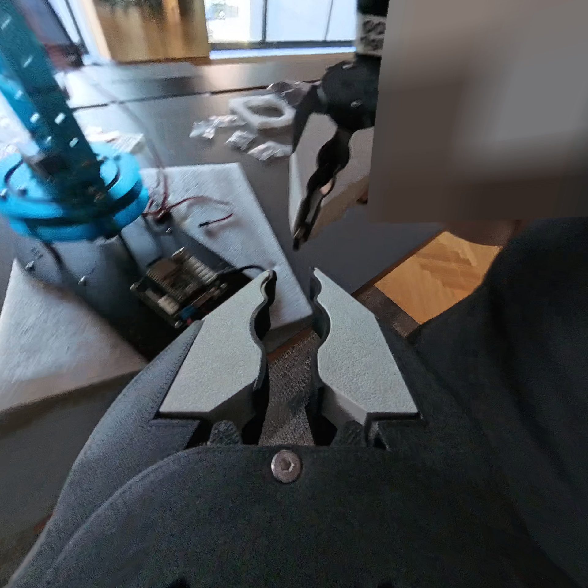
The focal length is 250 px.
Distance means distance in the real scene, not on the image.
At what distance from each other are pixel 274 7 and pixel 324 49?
93.7 centimetres

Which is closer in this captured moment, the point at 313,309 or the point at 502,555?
the point at 502,555

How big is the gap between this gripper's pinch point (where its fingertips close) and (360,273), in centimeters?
19.3

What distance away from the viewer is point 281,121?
52.5 cm

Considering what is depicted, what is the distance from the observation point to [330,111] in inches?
7.84

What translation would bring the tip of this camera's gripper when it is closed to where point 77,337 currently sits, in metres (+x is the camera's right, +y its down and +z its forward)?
(-0.196, 0.054, 0.072)

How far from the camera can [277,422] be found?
3.719ft

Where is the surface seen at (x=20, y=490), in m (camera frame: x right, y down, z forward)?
(-0.186, 0.134, 0.168)

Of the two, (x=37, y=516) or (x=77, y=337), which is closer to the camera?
(x=37, y=516)

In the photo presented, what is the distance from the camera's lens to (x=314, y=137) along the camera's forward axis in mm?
189

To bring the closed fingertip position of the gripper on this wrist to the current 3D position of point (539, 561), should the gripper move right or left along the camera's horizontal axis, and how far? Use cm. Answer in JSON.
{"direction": "right", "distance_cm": 4.2}

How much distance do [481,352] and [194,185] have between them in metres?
0.416

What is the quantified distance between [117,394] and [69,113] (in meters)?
0.227

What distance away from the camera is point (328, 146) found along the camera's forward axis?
18.9cm

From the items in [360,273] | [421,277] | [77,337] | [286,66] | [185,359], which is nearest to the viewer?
[185,359]

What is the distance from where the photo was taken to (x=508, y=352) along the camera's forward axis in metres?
0.203

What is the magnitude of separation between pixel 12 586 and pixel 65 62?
8.843 feet

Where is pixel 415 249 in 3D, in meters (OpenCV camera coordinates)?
(0.187, -0.069, 0.380)

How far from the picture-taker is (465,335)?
245 millimetres

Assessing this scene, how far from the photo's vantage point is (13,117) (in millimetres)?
397

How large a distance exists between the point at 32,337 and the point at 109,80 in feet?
2.041

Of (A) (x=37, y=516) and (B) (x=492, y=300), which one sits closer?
(A) (x=37, y=516)

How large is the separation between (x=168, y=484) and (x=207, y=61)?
3647 millimetres

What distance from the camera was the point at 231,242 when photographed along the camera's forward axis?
31.7 centimetres

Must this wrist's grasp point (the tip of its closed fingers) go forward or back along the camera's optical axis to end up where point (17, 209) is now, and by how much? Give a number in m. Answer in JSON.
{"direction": "forward", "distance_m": 0.047}

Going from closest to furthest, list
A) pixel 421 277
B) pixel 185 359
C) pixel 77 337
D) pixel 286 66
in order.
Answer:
pixel 185 359 < pixel 77 337 < pixel 286 66 < pixel 421 277

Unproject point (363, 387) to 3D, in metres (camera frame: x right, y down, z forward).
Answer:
(0.020, 0.026, 0.070)
